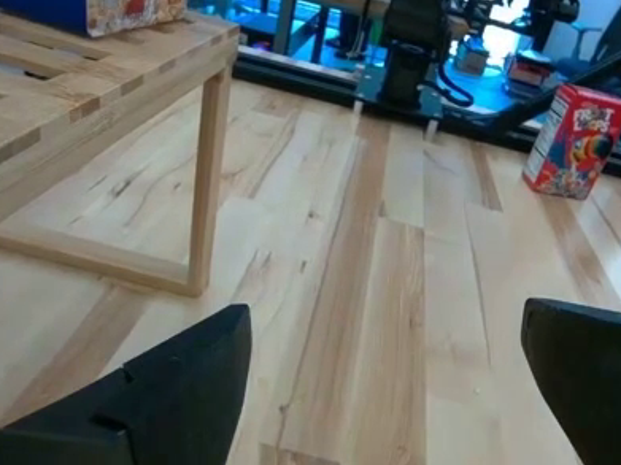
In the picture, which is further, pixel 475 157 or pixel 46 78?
pixel 475 157

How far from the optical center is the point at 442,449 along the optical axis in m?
0.275

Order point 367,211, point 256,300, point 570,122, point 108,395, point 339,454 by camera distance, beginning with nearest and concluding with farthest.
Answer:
1. point 108,395
2. point 339,454
3. point 256,300
4. point 367,211
5. point 570,122

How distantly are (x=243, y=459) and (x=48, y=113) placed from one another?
184 millimetres

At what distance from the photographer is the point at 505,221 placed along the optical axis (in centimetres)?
53.9

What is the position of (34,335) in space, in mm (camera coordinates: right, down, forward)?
(-153, 57, 291)

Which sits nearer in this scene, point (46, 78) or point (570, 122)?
point (46, 78)

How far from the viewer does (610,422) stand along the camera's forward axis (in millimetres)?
75

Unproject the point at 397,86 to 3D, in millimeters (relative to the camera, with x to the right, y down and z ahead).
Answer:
(125, -208, 729)

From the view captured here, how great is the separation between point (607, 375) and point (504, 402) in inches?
10.46

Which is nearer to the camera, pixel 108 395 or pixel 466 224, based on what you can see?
pixel 108 395

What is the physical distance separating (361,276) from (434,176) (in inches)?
9.90

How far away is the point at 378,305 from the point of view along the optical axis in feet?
1.224

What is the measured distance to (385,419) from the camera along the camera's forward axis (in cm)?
28.6

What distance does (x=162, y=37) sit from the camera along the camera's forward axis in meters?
0.217

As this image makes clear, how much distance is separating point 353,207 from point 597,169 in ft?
1.089

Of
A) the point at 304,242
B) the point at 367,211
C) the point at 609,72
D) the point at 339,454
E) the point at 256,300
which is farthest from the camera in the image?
the point at 609,72

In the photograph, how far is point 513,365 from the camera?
1.132 ft

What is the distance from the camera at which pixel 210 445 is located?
84 mm

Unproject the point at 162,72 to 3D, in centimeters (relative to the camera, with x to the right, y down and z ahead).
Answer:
(-5.4, -5.9, 19.1)

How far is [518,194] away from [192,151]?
0.380 metres

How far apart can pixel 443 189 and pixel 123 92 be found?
463mm

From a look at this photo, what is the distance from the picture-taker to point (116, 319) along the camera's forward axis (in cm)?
31.3
